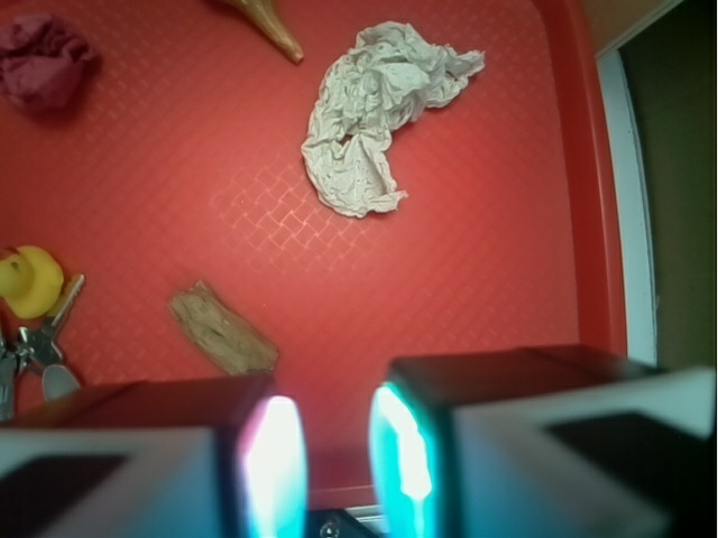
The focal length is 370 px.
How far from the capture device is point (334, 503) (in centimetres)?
17.3

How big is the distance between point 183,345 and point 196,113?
0.119m

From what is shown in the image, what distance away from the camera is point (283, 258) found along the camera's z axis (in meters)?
0.191

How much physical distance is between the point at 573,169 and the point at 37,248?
286mm

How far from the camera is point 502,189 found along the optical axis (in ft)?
0.668

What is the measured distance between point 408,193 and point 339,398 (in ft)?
0.376

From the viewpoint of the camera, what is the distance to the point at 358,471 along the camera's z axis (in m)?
0.184

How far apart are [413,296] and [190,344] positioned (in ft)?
0.386

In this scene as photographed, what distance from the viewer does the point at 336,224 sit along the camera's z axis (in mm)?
194

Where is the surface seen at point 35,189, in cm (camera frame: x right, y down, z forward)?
(-15.7, -4.3, 17.7)

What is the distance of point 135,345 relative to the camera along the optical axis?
0.181 meters

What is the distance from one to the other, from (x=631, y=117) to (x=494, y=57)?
0.099 metres

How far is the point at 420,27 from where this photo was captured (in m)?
0.202

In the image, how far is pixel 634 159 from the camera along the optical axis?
218mm

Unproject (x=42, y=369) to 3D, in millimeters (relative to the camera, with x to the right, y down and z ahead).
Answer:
(-150, 48, 174)

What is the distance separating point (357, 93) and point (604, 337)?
0.185 meters

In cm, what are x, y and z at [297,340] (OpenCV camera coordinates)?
(-2.2, 3.4, 19.0)

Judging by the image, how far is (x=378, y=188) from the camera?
0.624ft
